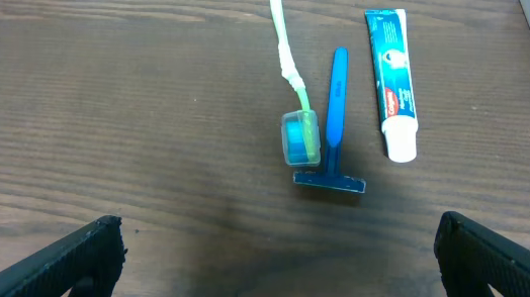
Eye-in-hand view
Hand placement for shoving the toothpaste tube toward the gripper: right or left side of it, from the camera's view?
right
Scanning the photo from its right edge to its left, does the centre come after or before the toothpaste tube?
after
